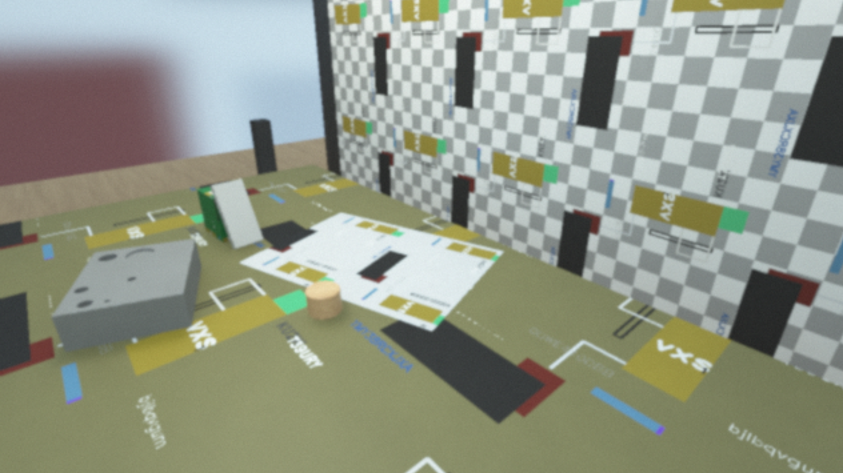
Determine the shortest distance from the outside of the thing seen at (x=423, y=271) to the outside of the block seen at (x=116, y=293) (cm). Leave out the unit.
5
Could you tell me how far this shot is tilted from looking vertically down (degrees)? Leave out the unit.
65
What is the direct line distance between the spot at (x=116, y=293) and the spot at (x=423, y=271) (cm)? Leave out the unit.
33
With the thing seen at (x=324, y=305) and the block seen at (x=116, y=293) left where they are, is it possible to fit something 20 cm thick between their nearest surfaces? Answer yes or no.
no
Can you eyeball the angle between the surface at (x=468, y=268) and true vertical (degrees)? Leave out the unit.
90
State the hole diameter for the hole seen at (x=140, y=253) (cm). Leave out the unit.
3
